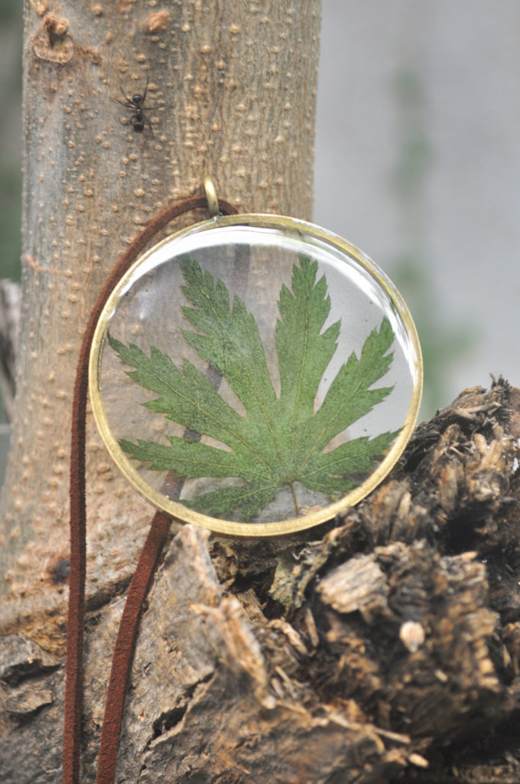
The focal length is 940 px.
is the black ant closer than 30 cm to the camera
Answer:
Yes.
Compute the depth of the green maple leaf in camera coordinates. (Unit: centimetres)
Answer:
12.7 cm.
please estimate depth for the round glass pendant
(Unit: centimetres)
Answer:
12.8 cm.
I want to know how far the brass bezel ring is from the camera. (Unit: centimetres)
Answer:
12.3 cm.
Under 20 cm from the camera, the point at column 162, row 671?
Answer:
Yes.
I want to know how far the point at column 496, row 540 is from the camera. (Unit: centimetres)
Answer:
11.8 cm.
Quick one: depth of the point at column 65, row 42? (Unit: centimetres)
Answer:
13.6 cm.
